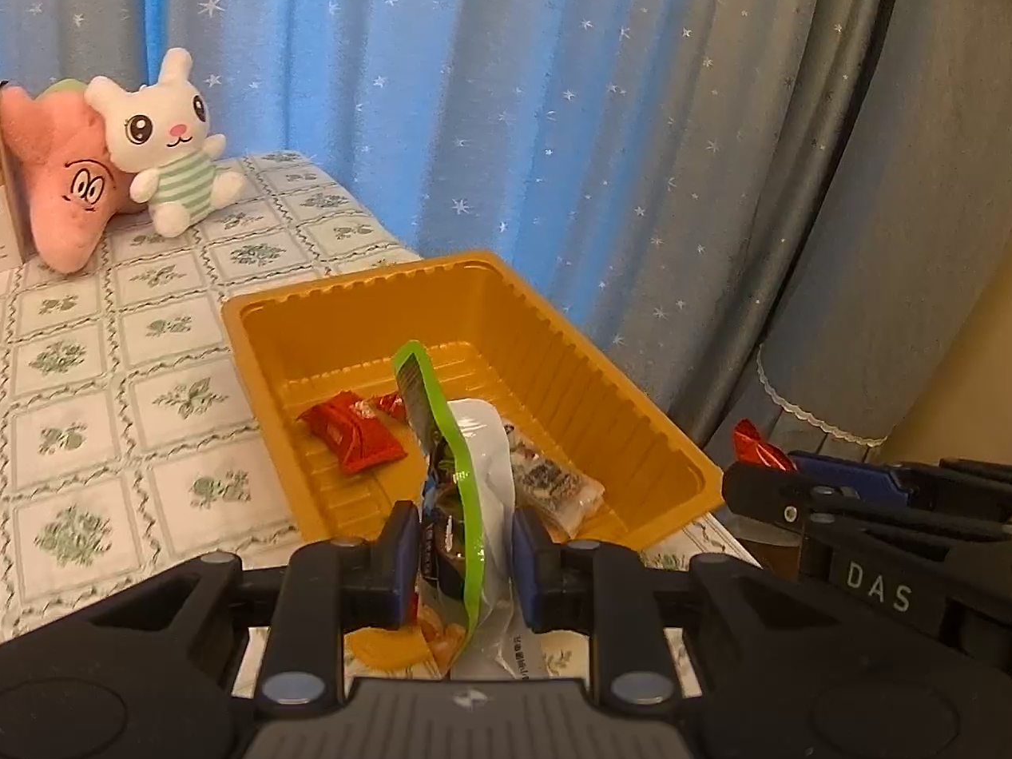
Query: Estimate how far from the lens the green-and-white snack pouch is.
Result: 13.5 cm
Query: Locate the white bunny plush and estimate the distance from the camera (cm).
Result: 164,138, 49.4 cm
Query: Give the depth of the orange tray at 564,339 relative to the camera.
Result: 39.2 cm
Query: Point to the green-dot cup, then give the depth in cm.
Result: I can't tell, because I don't see any green-dot cup.
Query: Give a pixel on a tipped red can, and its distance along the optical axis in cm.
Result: I can't find the tipped red can in this picture.
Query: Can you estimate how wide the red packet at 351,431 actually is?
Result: 5.4 cm
